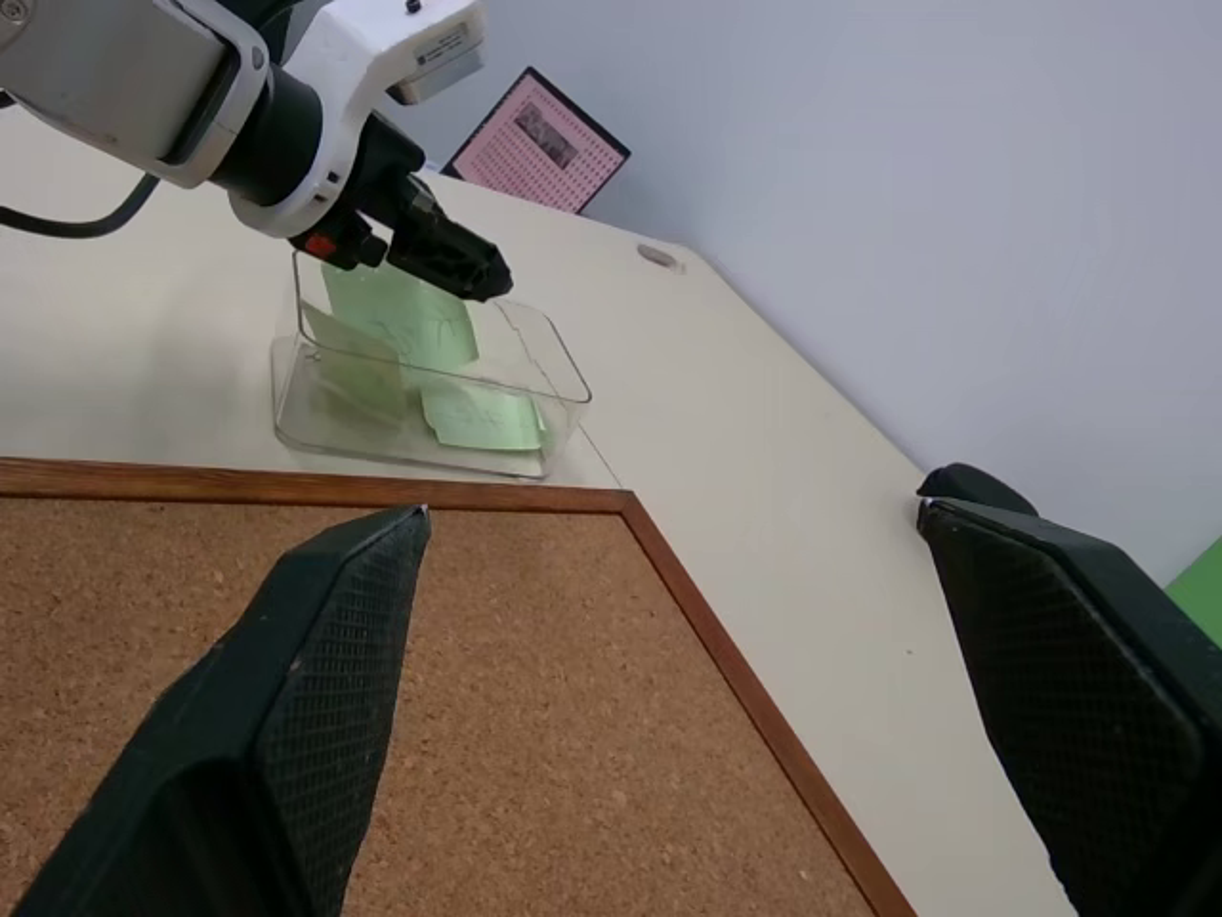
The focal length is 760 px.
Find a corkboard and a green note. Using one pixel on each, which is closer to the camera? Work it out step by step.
Corkboard: pixel (579, 765), depth ≈ 26.2 cm
Green note: pixel (472, 415), depth ≈ 37.3 cm
Depths: 26.2 < 37.3
Closer: corkboard
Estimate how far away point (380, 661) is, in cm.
8.2
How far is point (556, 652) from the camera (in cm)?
30.1
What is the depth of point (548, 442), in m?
0.397
